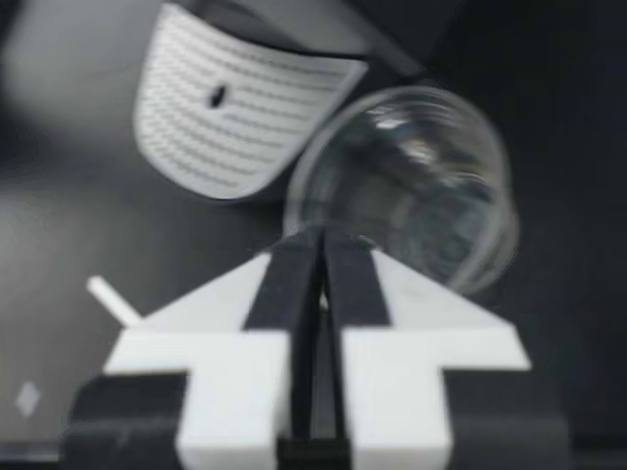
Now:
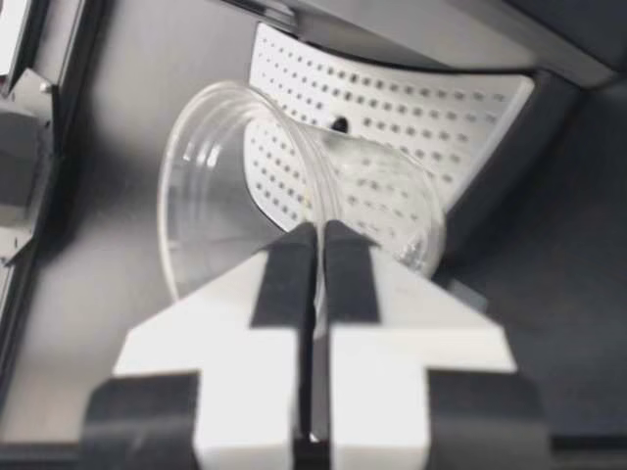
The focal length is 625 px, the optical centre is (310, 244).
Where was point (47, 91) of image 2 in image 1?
out of view
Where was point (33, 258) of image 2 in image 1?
out of view
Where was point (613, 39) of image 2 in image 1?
[421, 41]
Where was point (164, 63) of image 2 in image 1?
[76, 30]
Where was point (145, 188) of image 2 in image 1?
[46, 141]
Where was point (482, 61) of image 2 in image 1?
[331, 45]
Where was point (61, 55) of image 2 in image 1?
out of view
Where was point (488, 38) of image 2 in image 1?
[330, 25]
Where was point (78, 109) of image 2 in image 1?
out of view
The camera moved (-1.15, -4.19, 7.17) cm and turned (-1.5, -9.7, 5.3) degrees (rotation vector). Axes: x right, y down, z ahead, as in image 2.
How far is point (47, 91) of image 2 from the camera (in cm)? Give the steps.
In image 1: out of view, so can't triangulate
Depth by eye ≈ 62.5 cm
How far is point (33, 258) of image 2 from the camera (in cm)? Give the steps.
In image 1: out of view, so can't triangulate
Depth by eye ≈ 65.8 cm
